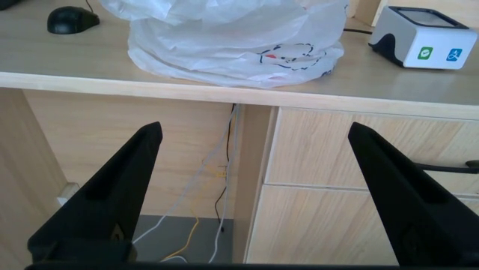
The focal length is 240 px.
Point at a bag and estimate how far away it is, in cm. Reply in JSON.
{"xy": [257, 43], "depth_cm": 23.8}
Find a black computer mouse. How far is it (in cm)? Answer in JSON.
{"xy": [70, 19], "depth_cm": 37.8}
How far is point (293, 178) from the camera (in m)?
0.363
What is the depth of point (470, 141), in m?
0.316
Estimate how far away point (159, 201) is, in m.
1.108
